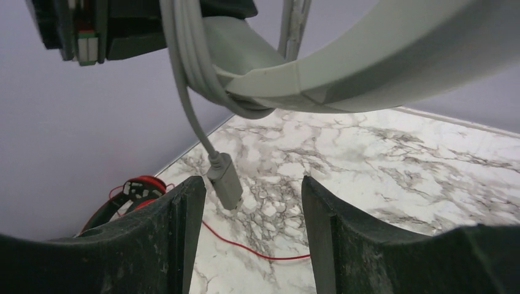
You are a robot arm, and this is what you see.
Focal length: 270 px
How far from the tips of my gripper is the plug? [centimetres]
1.8 cm.
